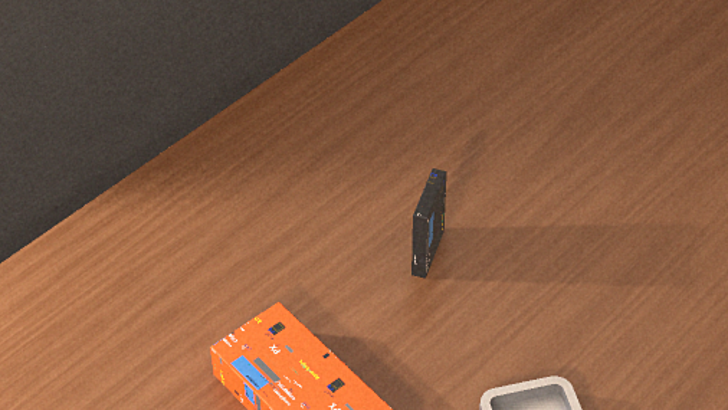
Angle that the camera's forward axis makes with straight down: 42 degrees
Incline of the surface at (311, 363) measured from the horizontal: 0 degrees
